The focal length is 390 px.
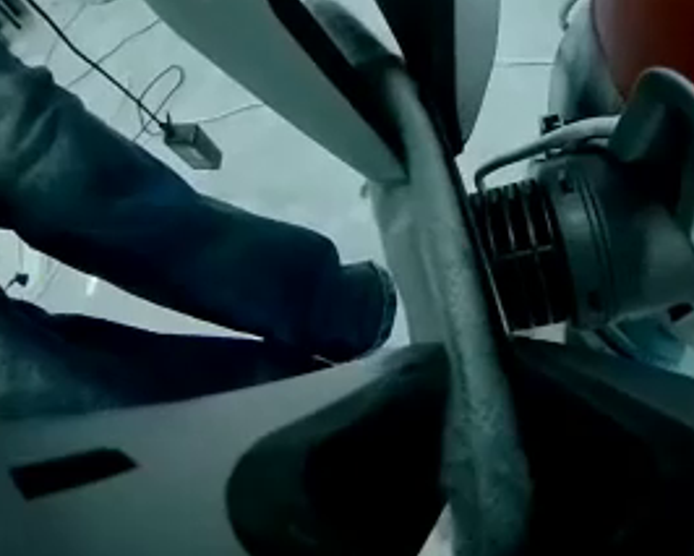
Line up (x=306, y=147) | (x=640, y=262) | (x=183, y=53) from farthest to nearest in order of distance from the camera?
(x=183, y=53) → (x=306, y=147) → (x=640, y=262)

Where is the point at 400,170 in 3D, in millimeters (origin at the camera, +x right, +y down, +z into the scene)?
(17, -35, 128)

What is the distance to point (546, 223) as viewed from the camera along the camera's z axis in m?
0.110

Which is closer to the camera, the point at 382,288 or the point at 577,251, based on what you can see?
the point at 577,251

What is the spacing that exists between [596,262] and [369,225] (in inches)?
20.74

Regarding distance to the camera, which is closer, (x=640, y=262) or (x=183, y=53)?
(x=640, y=262)

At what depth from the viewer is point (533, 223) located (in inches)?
4.48

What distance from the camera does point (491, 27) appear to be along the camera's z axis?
0.100m

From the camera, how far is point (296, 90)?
10.6 cm

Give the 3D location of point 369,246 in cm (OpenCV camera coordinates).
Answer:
(3.2, -4.6, 61.3)

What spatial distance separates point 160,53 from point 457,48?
133.0 centimetres

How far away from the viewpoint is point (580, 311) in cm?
10.8

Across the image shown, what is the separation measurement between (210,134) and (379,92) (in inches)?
32.98

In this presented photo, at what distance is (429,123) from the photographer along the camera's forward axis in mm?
120

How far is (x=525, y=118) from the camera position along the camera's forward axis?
51.6cm

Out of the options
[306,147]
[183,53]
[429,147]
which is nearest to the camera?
[429,147]

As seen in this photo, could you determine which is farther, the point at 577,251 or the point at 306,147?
the point at 306,147

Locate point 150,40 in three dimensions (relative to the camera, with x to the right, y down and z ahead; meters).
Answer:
(-0.715, -0.718, 1.190)

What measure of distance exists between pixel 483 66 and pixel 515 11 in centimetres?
66.9

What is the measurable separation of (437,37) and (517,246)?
0.238 ft

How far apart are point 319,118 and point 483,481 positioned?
0.106m

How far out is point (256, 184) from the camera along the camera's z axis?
29.44 inches

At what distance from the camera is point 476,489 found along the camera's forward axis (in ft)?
0.308
